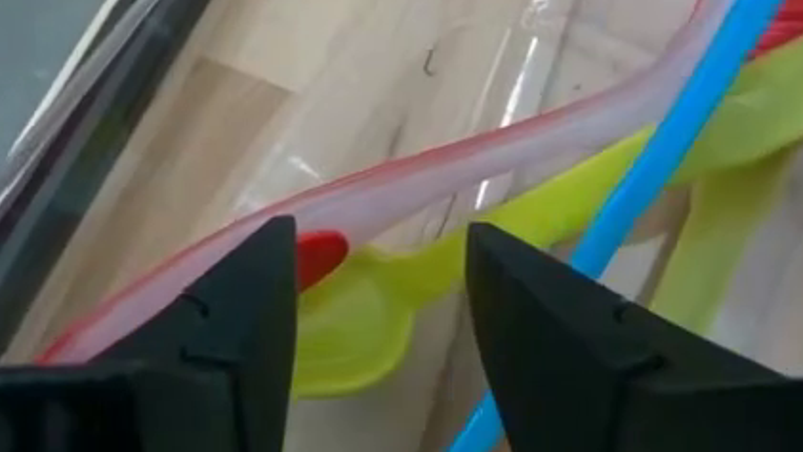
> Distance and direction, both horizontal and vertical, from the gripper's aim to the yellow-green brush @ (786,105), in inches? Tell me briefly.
About 3.7 in to the right and 0.6 in up.
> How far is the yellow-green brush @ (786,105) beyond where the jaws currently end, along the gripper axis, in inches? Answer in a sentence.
I'd say 1.5 in.
